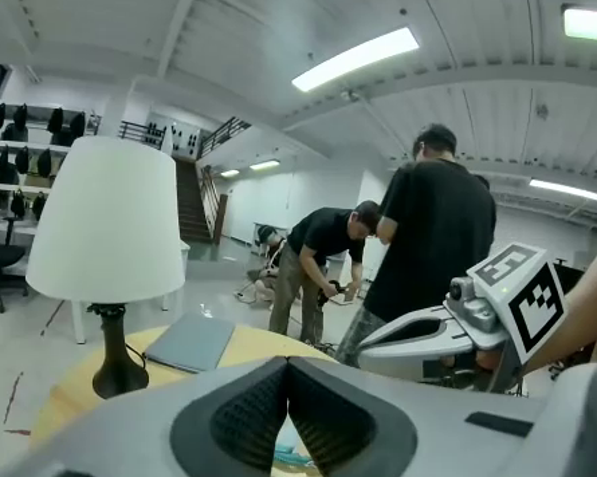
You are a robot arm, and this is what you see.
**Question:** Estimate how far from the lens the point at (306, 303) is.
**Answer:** 1.76m.

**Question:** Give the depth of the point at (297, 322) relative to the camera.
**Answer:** 2.29m.

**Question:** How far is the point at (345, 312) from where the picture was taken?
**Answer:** 2.98m.

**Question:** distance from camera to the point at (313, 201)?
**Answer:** 4.10m.

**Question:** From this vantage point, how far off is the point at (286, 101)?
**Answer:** 2.76m.

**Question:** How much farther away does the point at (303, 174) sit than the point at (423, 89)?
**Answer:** 2.64m.

